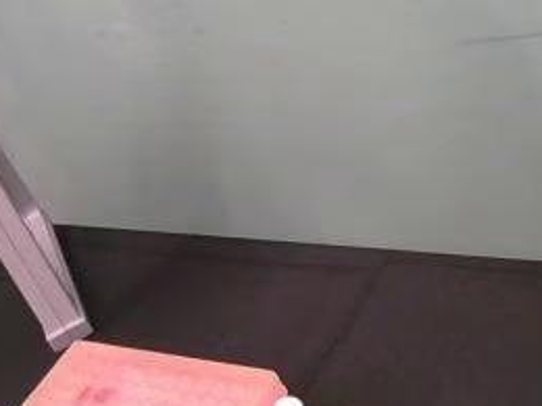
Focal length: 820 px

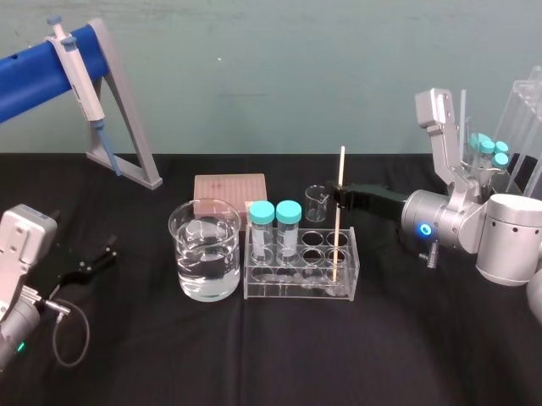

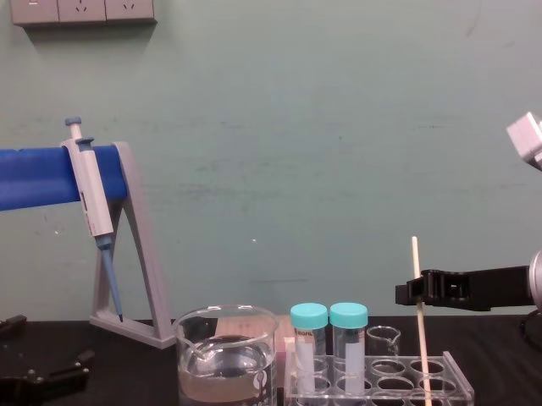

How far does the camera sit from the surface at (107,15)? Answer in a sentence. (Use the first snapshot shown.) Along the camera's viewing axis, the surface at (107,15) is 0.845 m out.
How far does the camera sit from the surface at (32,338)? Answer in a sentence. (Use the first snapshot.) From the lens, the surface at (32,338) is about 0.494 m away.
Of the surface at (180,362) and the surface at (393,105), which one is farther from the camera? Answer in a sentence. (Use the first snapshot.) Comparing the surface at (180,362) and the surface at (393,105), the more distant object is the surface at (393,105).
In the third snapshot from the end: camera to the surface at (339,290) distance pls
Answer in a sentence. The camera sees the surface at (339,290) at a depth of 0.433 m.
